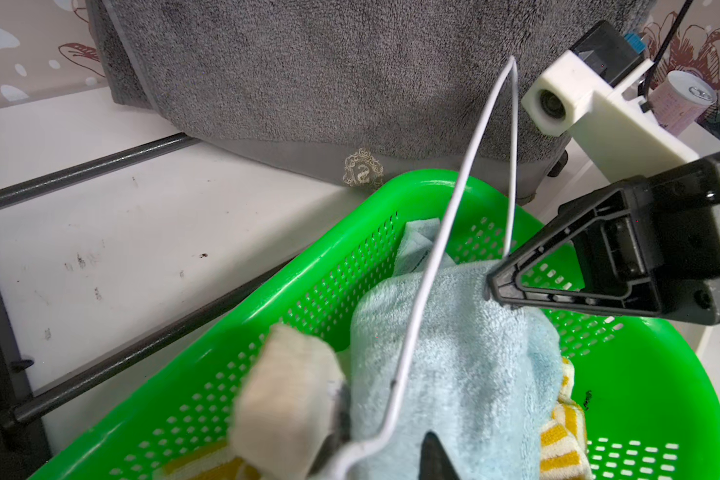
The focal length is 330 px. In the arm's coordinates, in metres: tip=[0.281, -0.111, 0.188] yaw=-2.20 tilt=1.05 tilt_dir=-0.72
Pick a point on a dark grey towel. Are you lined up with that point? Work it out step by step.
Dark grey towel: pixel (334, 77)
Spot straight below the gripper: (342, 470)
Offset right in the picture ≈ -0.029 m
Offset up in the picture ≈ 0.264 m
Picture right, in the arm's axes = (cos(yaw), sin(yaw)) = (cos(-2.20), sin(-2.20)) = (-0.589, -0.808)
Picture up, in the arm's axes = (-sin(yaw), cos(yaw)) = (0.808, -0.589)
Move = offset right × picture right + offset up × picture up = -0.029 × (-0.589, -0.808) + 0.264 × (0.808, -0.589) = (0.230, -0.132) m
New position = tip + move = (0.281, -0.111) + (0.230, -0.132) = (0.511, -0.243) m
Distance to move = √(0.230² + (-0.132)²) = 0.265 m
Lined up (within 0.02 m)? 0.265 ≥ 0.02, so no
